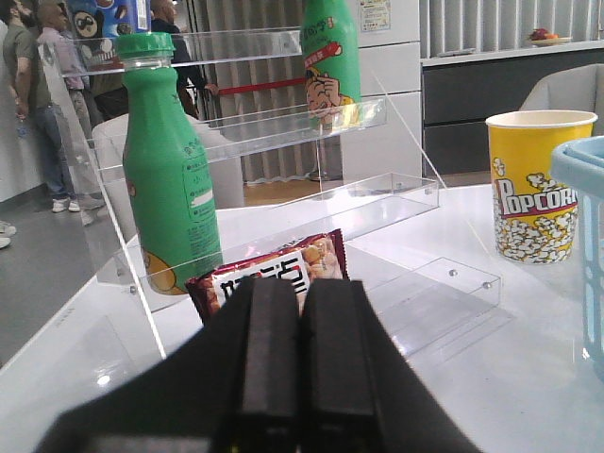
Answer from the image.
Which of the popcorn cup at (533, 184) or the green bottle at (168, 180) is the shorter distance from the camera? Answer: the green bottle
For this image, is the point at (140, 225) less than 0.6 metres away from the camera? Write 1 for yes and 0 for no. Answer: 1
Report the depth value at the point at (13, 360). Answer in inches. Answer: That's 19.5 inches.
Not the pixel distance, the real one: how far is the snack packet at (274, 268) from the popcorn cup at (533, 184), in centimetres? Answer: That's roughly 34.2 centimetres.
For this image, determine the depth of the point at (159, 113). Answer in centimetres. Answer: It's roughly 35.1 centimetres from the lens.
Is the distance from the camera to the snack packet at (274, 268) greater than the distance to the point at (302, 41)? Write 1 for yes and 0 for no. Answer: 0
